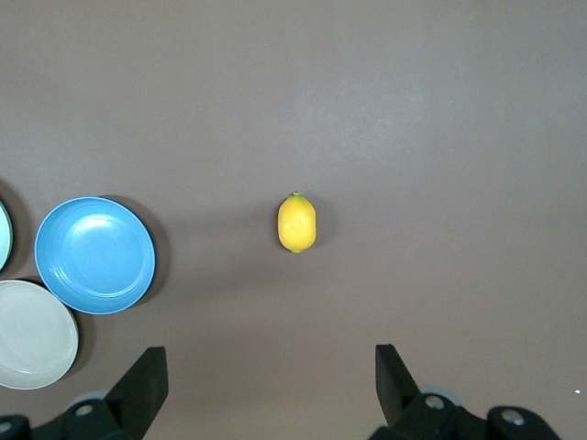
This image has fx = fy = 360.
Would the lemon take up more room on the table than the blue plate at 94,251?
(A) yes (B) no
B

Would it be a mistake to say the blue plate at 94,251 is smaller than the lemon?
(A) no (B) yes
B

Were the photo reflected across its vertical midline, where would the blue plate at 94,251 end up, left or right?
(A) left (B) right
B

